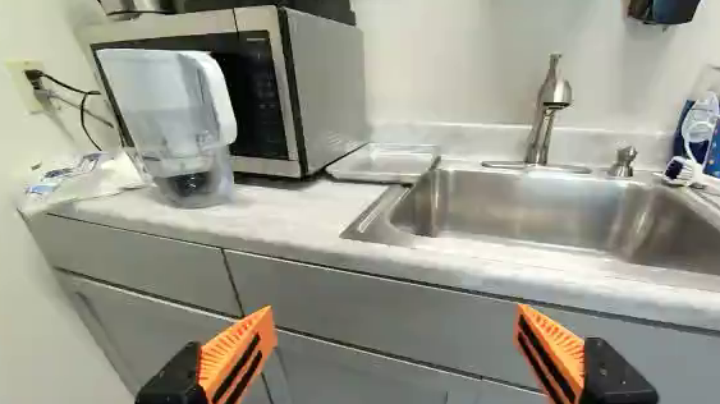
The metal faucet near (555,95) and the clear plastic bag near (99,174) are 88.7 centimetres apart.
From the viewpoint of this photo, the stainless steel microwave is 54.7 centimetres away.
